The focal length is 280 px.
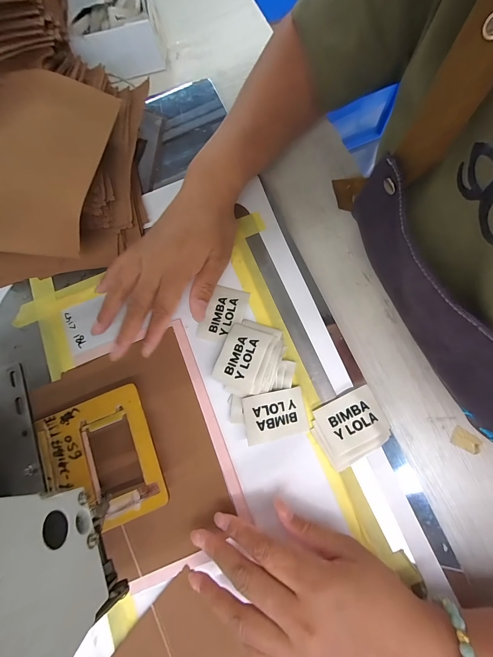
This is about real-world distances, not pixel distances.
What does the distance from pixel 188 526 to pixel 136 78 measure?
1.790 feet

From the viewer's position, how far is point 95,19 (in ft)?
1.244

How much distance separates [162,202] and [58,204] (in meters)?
0.102

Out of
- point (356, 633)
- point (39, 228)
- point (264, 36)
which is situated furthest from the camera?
point (264, 36)

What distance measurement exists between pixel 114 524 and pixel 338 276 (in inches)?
12.07

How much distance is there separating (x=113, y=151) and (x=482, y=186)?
336mm

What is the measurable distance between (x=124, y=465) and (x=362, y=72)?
1.325 feet

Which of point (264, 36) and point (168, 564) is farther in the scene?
point (264, 36)

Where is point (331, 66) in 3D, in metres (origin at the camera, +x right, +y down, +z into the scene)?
(0.077, -0.237, 0.245)

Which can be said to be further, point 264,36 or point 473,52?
point 264,36

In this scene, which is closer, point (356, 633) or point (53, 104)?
point (356, 633)

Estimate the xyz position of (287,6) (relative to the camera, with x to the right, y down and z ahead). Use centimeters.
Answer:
(9.0, -69.9, 58.6)

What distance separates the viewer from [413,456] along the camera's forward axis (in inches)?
10.13

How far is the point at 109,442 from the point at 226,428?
109mm

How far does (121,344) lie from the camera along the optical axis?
0.838 ft

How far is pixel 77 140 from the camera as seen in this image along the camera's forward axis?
10.77 inches

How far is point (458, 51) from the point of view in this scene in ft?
0.463

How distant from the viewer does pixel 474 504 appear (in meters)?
0.250

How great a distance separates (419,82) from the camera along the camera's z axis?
17.4 centimetres

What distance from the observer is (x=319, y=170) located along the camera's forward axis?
324 mm

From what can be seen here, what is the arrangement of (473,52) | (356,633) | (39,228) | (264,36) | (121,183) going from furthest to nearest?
(264,36) > (121,183) > (39,228) > (356,633) > (473,52)

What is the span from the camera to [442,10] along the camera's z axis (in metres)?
0.148

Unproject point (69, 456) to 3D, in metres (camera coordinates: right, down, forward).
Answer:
(-0.152, 0.110, 0.245)
